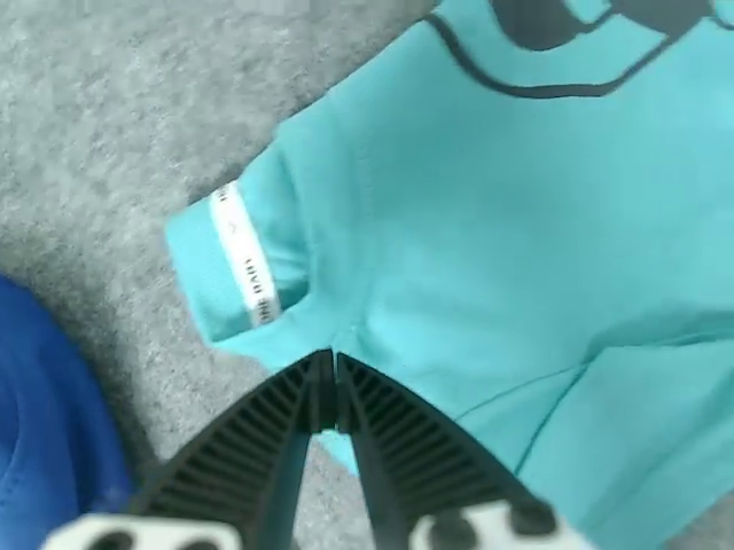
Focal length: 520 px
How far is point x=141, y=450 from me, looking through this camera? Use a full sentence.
Looking through the camera, point x=141, y=450 is about 212 mm away.
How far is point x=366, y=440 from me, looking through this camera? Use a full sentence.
Looking through the camera, point x=366, y=440 is about 99 mm away.
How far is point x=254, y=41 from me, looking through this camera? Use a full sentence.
Looking through the camera, point x=254, y=41 is about 188 mm away.
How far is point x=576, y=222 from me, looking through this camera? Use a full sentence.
Looking through the camera, point x=576, y=222 is about 184 mm away.
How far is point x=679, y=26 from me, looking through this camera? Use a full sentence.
Looking through the camera, point x=679, y=26 is about 173 mm away.
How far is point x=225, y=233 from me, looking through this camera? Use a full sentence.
Looking through the camera, point x=225, y=233 is about 175 mm away.
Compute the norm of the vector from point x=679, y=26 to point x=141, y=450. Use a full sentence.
The real-world distance between point x=679, y=26 and point x=141, y=450 is approximately 253 mm.
